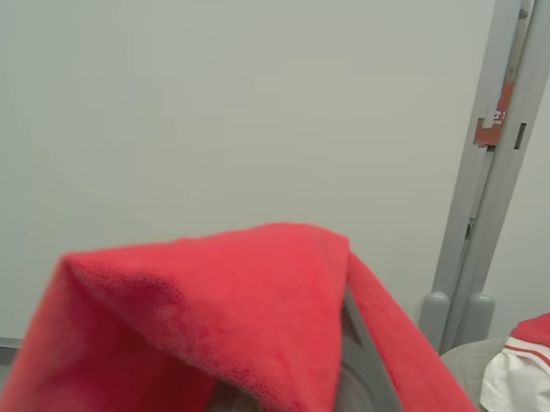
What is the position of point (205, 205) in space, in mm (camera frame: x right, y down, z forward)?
(-102, -1, 712)

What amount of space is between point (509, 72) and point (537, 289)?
336 millimetres

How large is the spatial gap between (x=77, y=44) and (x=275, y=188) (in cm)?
32.3

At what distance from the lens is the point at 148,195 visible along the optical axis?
0.714 metres

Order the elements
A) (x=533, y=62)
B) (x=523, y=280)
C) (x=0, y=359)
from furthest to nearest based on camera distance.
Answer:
(x=0, y=359), (x=523, y=280), (x=533, y=62)

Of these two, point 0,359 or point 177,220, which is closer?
point 177,220

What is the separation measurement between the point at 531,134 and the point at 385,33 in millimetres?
243

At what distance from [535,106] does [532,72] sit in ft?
0.142

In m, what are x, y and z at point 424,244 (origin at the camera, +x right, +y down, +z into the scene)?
(0.229, 0.058, 0.706)

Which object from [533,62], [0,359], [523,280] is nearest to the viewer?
[533,62]

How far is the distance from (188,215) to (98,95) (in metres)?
0.203

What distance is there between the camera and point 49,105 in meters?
0.682

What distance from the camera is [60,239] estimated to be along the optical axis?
74.9cm

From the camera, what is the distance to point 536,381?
31.8cm

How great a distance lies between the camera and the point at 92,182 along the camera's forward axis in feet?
2.348

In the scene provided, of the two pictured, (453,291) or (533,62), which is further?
(453,291)

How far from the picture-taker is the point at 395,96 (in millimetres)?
644

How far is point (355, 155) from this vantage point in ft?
2.205

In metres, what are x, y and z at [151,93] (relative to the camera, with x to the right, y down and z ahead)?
(-0.167, -0.151, 0.667)

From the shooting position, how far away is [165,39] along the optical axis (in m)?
0.642

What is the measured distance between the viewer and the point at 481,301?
72.2cm

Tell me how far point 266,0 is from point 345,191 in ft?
0.877

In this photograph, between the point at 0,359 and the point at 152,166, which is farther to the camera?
the point at 0,359
